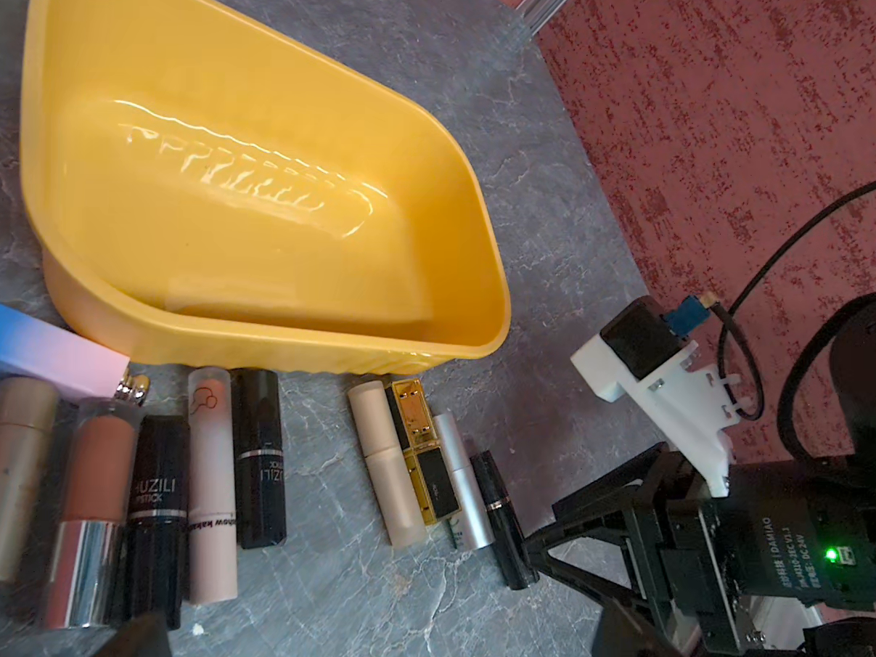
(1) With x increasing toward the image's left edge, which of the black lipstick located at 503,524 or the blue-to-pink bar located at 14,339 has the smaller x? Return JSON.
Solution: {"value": "the black lipstick"}
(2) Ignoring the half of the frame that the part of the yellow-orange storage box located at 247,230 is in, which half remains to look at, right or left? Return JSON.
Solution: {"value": "right"}
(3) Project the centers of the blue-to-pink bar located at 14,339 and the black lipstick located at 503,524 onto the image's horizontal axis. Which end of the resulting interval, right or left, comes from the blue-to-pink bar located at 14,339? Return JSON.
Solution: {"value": "left"}
